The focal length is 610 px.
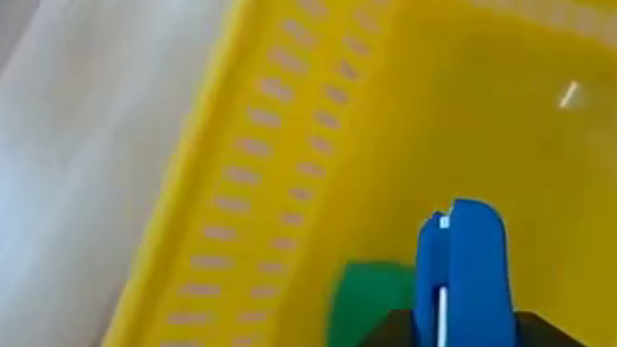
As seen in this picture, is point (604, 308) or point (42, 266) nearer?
point (604, 308)

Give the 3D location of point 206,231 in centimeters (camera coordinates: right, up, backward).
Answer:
(-2.3, -1.4, -14.8)

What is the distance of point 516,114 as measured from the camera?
16.6 centimetres

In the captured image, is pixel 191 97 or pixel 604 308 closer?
pixel 604 308

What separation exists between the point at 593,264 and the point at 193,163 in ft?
0.338

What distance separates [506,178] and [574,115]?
0.025 meters

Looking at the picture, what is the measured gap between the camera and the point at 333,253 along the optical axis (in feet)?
0.588

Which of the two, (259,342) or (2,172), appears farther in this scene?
(2,172)

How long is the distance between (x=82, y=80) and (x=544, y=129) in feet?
0.521

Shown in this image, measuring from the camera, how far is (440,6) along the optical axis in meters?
0.175

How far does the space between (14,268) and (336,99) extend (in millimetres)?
134

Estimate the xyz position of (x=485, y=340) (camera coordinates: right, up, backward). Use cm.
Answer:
(2.6, -2.4, -8.5)

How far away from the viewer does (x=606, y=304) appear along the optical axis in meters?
0.147

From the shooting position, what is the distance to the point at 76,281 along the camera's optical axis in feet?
0.710

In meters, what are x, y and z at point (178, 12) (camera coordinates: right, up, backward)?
(-0.042, 0.053, -0.220)

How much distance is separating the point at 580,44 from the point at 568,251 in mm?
56

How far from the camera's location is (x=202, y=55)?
21.3 cm

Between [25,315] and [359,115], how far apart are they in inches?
5.33

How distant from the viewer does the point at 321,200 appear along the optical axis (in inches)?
7.00

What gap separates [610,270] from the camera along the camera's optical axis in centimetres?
14.8

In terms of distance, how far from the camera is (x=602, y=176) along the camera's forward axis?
0.153 metres
